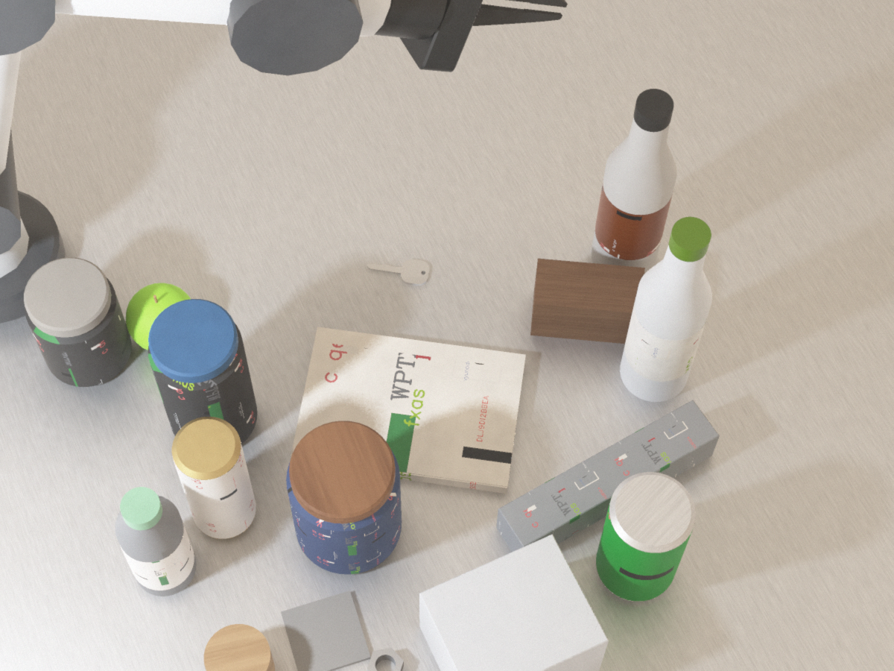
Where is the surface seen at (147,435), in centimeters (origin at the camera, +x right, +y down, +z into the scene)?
(-25.7, 8.5, 140.2)

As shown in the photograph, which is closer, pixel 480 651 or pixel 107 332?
pixel 480 651

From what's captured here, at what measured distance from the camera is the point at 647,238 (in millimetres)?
1413

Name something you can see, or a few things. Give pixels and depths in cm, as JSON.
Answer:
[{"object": "jar", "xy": [202, 366], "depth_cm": 126.5}]

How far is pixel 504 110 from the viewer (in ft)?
5.136

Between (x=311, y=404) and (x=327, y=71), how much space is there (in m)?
0.364

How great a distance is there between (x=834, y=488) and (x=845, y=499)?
0.50 inches

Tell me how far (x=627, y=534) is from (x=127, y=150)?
0.624 metres

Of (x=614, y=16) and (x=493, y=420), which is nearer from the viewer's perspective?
(x=493, y=420)

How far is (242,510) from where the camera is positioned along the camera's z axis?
1322mm

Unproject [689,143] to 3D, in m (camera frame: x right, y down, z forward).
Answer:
(0.230, -0.182, 1.550)

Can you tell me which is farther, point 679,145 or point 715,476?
point 679,145

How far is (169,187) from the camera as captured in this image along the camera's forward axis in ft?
4.988

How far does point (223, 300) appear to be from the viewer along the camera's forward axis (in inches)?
57.66

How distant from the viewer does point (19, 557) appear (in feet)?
4.425

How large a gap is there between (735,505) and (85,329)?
56.2 cm

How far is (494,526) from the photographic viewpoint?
1366 millimetres

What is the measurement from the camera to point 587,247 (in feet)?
4.904
